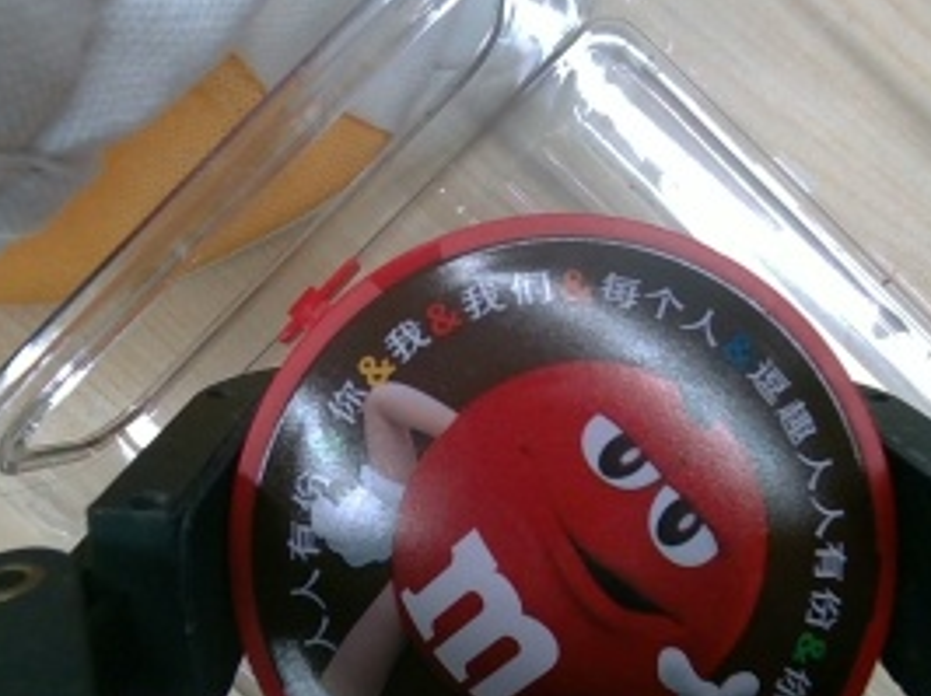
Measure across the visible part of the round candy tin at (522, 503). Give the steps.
Actual span ≈ 5.9 cm
Edge pixels: (236, 503), (890, 503)
Apparent span = 890 - 236 = 654 px
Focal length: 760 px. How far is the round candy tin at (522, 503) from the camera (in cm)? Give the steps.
Depth = focal length * actual span / apparent span = 760 * 5.9 / 654 = 6.9 cm
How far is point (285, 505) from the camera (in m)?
0.07
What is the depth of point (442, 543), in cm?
6.7
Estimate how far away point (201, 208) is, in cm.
11.9
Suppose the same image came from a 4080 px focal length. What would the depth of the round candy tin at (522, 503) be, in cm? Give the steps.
Depth = focal length * actual span / apparent span = 4080 * 5.9 / 654 = 36.8 cm
